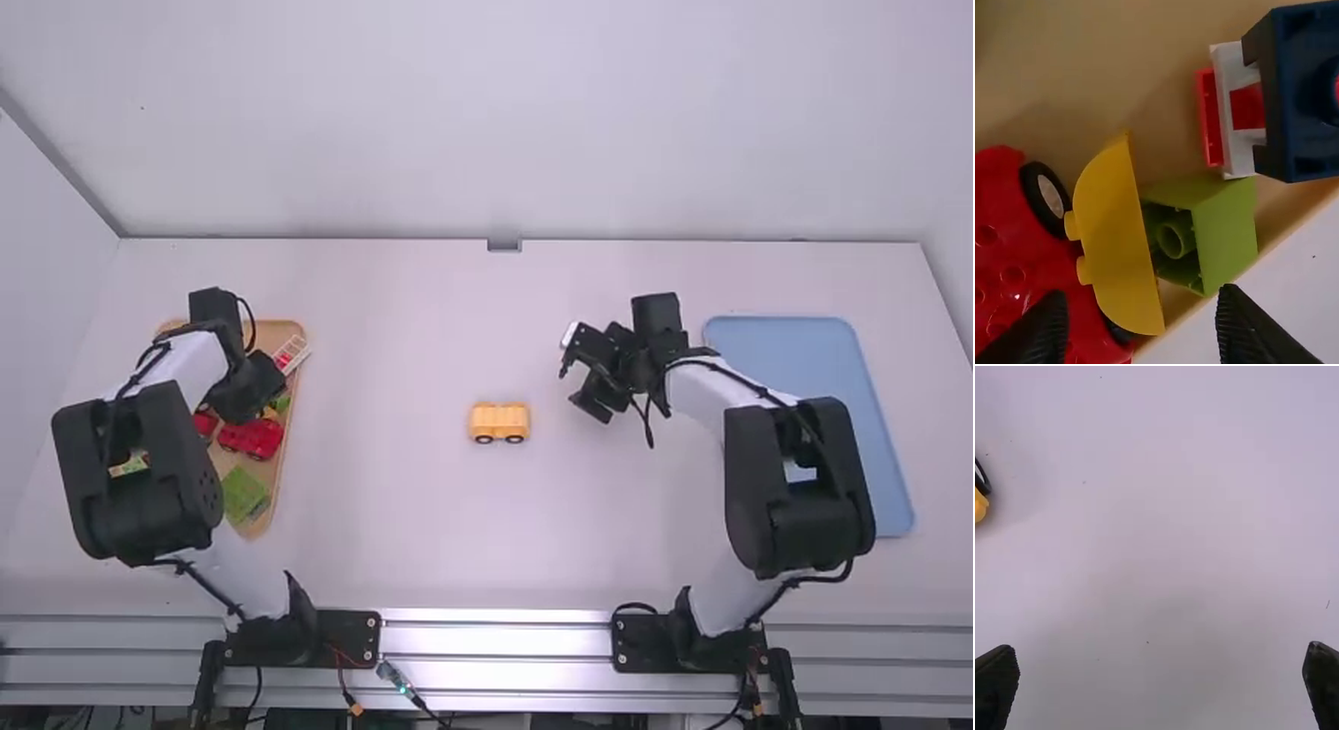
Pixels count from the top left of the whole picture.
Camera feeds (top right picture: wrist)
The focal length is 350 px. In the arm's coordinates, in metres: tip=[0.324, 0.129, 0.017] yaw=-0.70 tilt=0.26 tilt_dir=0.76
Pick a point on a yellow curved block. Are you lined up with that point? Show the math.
Yellow curved block: pixel (1118, 248)
Going straight down, the gripper lands at: (1142, 282)
Error right in the image ≈ -0.007 m
Error up in the image ≈ 0.012 m
Image right, in the arm's axes = (cos(yaw), sin(yaw)) = (cos(-0.70), sin(-0.70)) = (0.765, -0.644)
Image up, in the arm's axes = (-sin(yaw), cos(yaw)) = (0.644, 0.765)
Move = error right · image right + error up · image up = -0.007 · (0.765, -0.644) + 0.012 · (0.644, 0.765) = (0.002, 0.014) m
Goal = tip + move = (0.324, 0.129) + (0.002, 0.014) = (0.326, 0.143) m
Distance to move = √(0.002² + 0.014²) = 0.014 m
Lined up (within 0.02 m)? 0.014 < 0.02, so yes
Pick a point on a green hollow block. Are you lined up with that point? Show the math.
Green hollow block: pixel (1228, 232)
Going straight down, the gripper lands at: (1142, 282)
Error right in the image ≈ 0.028 m
Error up in the image ≈ 0.015 m
Image right, in the arm's axes = (cos(yaw), sin(yaw)) = (cos(-0.70), sin(-0.70)) = (0.765, -0.644)
Image up, in the arm's axes = (-sin(yaw), cos(yaw)) = (0.644, 0.765)
Move = error right · image right + error up · image up = 0.028 · (0.765, -0.644) + 0.015 · (0.644, 0.765) = (0.031, -0.007) m
Goal = tip + move = (0.324, 0.129) + (0.031, -0.007) = (0.355, 0.122) m
Distance to move = √(0.031² + (-0.007)²) = 0.032 m
Lined up (within 0.02 m)? 0.032 ≥ 0.02, so no
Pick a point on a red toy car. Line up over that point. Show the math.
Red toy car: pixel (986, 240)
Going straight down, the gripper lands at: (1142, 282)
Error right in the image ≈ -0.050 m
Error up in the image ≈ 0.013 m
Image right, in the arm's axes = (cos(yaw), sin(yaw)) = (cos(-0.70), sin(-0.70)) = (0.765, -0.644)
Image up, in the arm's axes = (-sin(yaw), cos(yaw)) = (0.644, 0.765)
Move = error right · image right + error up · image up = -0.050 · (0.765, -0.644) + 0.013 · (0.644, 0.765) = (-0.030, 0.042) m
Goal = tip + move = (0.324, 0.129) + (-0.030, 0.042) = (0.294, 0.171) m
Distance to move = √((-0.030)² + 0.042²) = 0.052 m
Already lined up (within 0.02 m)? 0.052 ≥ 0.02, so no
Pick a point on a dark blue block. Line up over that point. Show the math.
Dark blue block: pixel (1281, 98)
Going straight down, the gripper lands at: (1142, 282)
Error right in the image ≈ 0.025 m
Error up in the image ≈ 0.055 m
Image right, in the arm's axes = (cos(yaw), sin(yaw)) = (cos(-0.70), sin(-0.70)) = (0.765, -0.644)
Image up, in the arm's axes = (-sin(yaw), cos(yaw)) = (0.644, 0.765)
Move = error right · image right + error up · image up = 0.025 · (0.765, -0.644) + 0.055 · (0.644, 0.765) = (0.055, 0.026) m
Goal = tip + move = (0.324, 0.129) + (0.055, 0.026) = (0.379, 0.155) m
Distance to move = √(0.055² + 0.026²) = 0.061 m
Already lined up (within 0.02 m)? 0.061 ≥ 0.02, so no
